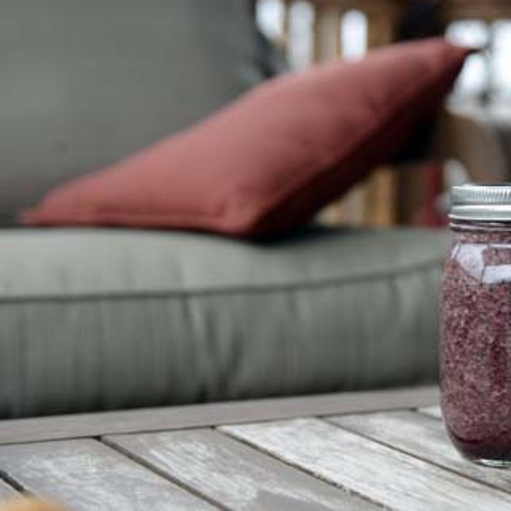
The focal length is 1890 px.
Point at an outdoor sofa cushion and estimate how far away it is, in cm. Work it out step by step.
Pixel: (269, 150)
Opposite edges: (31, 223), (467, 54)
Size in pixels = √((467 - 31)² + (223 - 54)²) = 468 px
True size ≈ 39.6 cm
Distance = focal length × true size / size in pixels = 1890 × 39.6 / 468 = 159.9 cm
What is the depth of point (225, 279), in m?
1.44
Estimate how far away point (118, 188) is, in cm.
160.5
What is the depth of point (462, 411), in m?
0.92
